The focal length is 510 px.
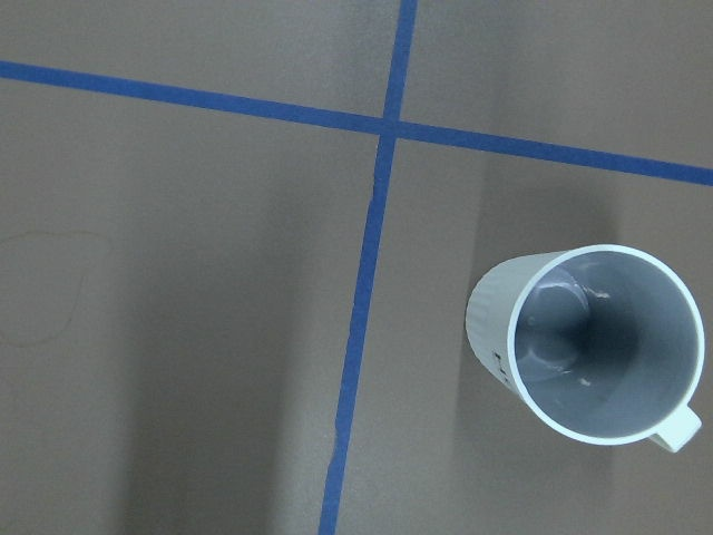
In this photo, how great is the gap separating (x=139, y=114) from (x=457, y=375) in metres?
0.245

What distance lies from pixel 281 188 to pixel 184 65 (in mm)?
94

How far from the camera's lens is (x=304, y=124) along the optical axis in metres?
0.308

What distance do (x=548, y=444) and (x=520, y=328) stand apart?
7.2 cm

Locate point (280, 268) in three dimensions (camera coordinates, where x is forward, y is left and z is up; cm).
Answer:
(30.7, 4.6, -0.1)

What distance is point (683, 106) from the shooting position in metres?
0.311

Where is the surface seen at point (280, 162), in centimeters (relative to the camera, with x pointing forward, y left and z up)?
(30.8, 4.6, 6.2)

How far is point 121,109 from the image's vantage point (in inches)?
12.06

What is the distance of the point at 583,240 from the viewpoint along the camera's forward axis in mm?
311

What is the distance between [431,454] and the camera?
1.012 feet

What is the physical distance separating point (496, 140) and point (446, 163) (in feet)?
0.108

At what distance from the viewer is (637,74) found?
12.21 inches

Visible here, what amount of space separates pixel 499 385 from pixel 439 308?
5.9 cm

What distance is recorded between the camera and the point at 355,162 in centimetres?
30.8

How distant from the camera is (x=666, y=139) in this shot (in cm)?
31.1

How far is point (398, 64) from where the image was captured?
0.309 meters

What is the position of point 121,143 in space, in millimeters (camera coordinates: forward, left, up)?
(306, 140, 73)

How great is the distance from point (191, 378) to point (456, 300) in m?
0.165
